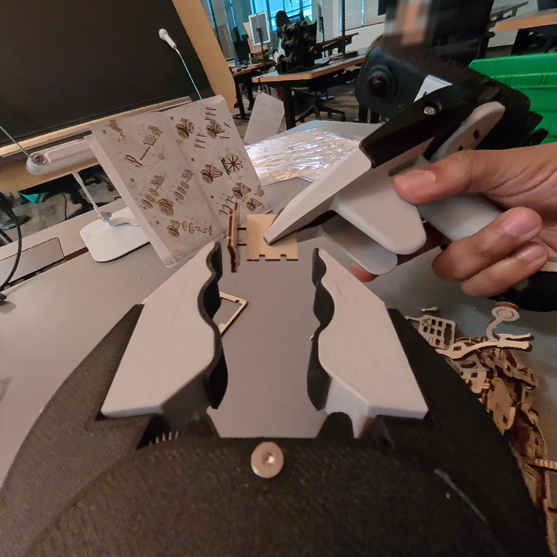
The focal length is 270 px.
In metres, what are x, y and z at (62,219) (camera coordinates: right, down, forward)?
(-1.984, -0.549, 2.447)

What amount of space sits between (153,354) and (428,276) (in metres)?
0.25

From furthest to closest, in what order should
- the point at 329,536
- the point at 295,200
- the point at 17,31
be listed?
the point at 17,31 → the point at 295,200 → the point at 329,536

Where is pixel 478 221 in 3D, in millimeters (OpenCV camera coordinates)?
(110, -32, 152)

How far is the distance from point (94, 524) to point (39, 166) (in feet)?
1.14

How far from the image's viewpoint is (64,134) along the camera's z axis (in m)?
0.28

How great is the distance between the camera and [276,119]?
2527 millimetres

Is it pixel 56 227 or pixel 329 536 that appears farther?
pixel 56 227

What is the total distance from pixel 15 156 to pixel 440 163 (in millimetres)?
374

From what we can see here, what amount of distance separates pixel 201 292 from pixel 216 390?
0.124 ft

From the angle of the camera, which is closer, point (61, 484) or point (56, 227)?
point (61, 484)

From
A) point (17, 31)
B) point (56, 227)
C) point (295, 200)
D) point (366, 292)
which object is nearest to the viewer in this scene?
point (366, 292)

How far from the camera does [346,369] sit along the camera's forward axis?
7.2cm

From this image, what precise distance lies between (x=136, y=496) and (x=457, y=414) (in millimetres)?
67

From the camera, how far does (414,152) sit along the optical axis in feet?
0.47

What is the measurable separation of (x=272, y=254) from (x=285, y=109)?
2.64 metres

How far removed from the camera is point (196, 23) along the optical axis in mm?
348

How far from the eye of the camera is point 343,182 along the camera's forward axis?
134 millimetres

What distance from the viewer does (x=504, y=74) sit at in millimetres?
456

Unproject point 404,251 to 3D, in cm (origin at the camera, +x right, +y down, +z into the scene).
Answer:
(6.2, -1.3, 13.4)

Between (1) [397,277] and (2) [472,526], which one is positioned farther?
(1) [397,277]

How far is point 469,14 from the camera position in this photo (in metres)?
2.26

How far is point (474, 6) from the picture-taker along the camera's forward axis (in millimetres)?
2225
